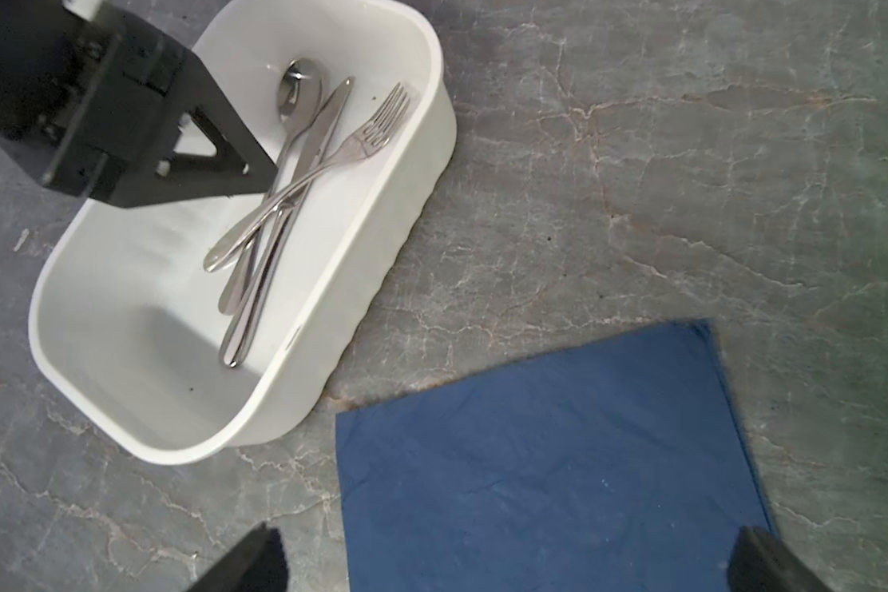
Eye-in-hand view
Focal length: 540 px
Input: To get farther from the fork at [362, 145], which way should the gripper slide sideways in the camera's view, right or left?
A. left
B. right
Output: B
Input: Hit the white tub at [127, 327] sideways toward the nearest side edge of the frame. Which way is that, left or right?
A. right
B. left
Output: B
